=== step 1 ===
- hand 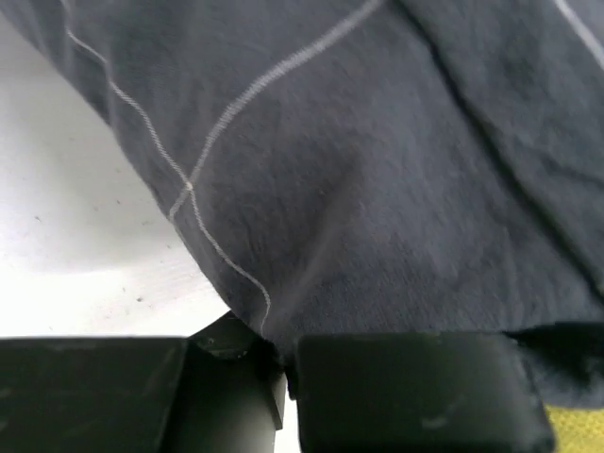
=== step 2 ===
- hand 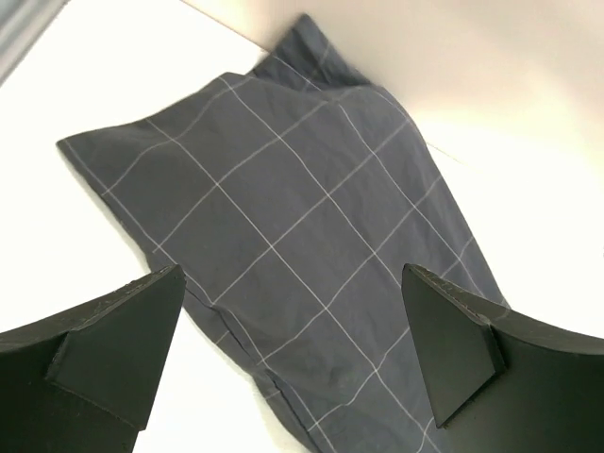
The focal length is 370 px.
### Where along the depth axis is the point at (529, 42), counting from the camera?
46.4cm

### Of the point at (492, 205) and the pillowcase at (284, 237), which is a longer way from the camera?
The point at (492, 205)

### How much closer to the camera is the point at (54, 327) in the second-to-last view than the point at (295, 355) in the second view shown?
18.3cm

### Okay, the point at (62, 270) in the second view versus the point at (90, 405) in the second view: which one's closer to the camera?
The point at (90, 405) in the second view

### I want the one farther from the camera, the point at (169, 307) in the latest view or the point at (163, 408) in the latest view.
The point at (163, 408) in the latest view

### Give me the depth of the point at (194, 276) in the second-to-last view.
24.8cm

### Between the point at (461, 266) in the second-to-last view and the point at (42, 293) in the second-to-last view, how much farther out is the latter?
13.1cm

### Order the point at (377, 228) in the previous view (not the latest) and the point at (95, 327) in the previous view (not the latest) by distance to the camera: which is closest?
The point at (377, 228) in the previous view (not the latest)

